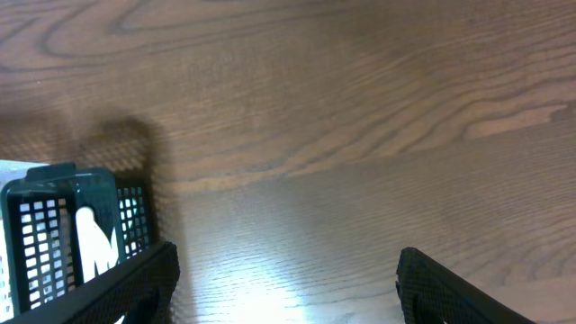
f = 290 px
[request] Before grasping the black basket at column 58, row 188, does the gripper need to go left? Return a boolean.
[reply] true
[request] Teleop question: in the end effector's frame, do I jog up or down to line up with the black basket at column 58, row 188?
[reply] down
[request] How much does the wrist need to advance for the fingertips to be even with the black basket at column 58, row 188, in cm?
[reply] 23.5
